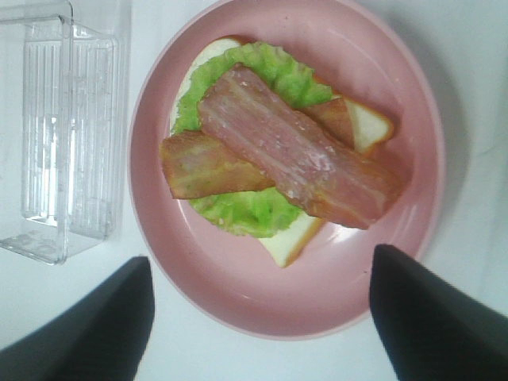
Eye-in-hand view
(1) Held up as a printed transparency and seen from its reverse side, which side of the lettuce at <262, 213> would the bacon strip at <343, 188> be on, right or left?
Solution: left
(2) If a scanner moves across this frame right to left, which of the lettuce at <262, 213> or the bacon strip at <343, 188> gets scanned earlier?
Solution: the bacon strip
